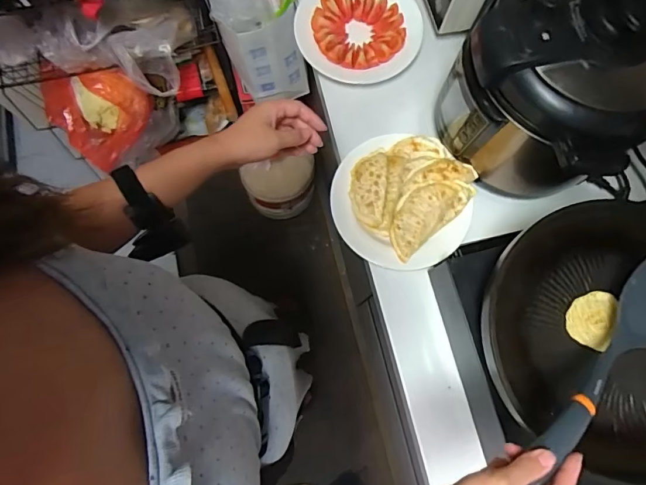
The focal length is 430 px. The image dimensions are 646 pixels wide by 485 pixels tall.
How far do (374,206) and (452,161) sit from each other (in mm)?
140

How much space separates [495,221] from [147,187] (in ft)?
1.77

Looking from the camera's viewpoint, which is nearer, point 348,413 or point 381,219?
point 381,219

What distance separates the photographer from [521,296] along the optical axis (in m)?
0.55

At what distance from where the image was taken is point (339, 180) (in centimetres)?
68.5

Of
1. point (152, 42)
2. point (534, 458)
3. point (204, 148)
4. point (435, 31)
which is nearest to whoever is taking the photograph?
point (534, 458)

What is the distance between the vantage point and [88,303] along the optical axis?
9.69 inches

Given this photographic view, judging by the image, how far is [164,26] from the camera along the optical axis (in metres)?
0.89

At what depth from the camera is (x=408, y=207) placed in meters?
0.67

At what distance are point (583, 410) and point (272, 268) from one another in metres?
1.12

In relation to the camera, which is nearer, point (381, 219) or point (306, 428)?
point (381, 219)

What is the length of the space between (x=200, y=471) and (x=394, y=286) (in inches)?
18.75

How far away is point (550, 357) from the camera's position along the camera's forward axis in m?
0.53

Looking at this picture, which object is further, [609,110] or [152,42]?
[152,42]

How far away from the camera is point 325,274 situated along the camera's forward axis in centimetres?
143.6

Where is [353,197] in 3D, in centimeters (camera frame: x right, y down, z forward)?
(4.8, -7.2, 68.7)

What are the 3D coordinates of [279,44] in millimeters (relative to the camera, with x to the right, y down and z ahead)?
(-91, -419, 908)

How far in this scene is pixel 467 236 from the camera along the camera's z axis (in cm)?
69.9

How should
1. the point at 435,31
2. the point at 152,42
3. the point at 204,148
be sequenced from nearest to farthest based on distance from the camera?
the point at 204,148, the point at 435,31, the point at 152,42

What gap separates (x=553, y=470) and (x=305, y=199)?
1051mm

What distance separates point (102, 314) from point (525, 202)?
66.4 cm

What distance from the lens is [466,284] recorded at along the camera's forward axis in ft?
1.93

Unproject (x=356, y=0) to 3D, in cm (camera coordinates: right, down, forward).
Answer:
(5.9, -43.0, 76.4)
